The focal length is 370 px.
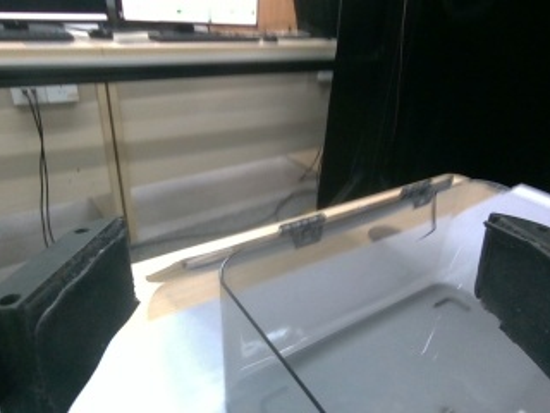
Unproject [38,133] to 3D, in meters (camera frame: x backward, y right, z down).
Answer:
(-1.099, -0.710, -0.219)

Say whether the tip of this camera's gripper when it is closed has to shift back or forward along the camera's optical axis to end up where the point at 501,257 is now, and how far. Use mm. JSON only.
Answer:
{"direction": "back", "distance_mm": 27}

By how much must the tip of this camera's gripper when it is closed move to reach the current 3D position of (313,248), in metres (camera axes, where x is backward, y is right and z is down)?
(-0.111, 0.016, 0.018)

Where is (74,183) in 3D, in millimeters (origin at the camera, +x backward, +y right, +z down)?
(-1240, -675, -78)

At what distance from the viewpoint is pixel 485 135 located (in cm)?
122.8

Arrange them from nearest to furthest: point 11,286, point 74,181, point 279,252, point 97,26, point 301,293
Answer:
point 11,286 < point 279,252 < point 301,293 < point 74,181 < point 97,26

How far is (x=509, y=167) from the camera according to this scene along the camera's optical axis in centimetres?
119.5

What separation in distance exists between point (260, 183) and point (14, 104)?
4.062 feet

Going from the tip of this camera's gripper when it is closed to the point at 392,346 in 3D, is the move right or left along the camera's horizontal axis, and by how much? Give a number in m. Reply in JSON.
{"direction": "right", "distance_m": 0.076}

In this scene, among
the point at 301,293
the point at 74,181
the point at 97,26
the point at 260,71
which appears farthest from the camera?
the point at 97,26

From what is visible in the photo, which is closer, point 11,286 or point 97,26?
point 11,286

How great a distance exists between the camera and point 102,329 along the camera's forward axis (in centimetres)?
7.7

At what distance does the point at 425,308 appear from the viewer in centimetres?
29.8

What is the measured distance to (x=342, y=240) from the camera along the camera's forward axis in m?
0.238

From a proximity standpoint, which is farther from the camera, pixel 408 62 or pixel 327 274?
pixel 408 62

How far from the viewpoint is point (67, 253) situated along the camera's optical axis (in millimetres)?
72

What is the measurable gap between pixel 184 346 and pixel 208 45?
1263 millimetres

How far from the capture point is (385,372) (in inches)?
9.59

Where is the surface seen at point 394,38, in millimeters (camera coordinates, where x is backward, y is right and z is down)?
(-1234, 394, -553)

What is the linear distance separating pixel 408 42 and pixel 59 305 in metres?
1.378

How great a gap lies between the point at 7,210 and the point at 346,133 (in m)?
1.166

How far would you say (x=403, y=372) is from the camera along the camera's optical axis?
0.245 metres

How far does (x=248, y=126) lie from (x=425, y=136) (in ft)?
2.288

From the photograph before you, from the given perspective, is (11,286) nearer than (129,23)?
Yes

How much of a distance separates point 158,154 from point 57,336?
1.409 metres

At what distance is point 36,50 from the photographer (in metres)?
0.981

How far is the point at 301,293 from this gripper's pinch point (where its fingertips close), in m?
0.135
